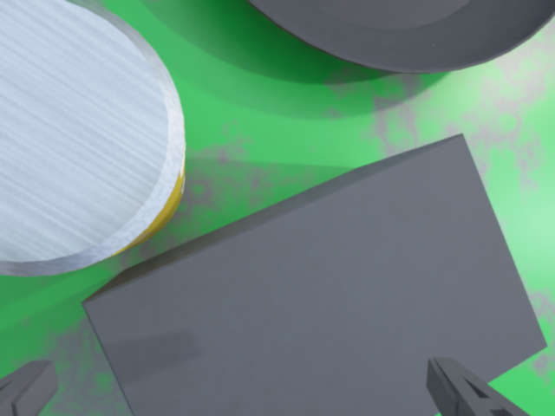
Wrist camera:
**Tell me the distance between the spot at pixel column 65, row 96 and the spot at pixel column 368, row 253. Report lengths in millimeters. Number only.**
99

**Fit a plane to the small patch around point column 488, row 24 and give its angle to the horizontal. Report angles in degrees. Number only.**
33

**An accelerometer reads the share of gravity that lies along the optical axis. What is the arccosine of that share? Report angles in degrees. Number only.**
13

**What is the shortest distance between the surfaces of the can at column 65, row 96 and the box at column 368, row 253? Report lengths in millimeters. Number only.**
9

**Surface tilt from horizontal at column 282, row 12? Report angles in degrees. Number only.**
35

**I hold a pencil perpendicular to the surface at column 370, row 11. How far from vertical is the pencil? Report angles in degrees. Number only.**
0

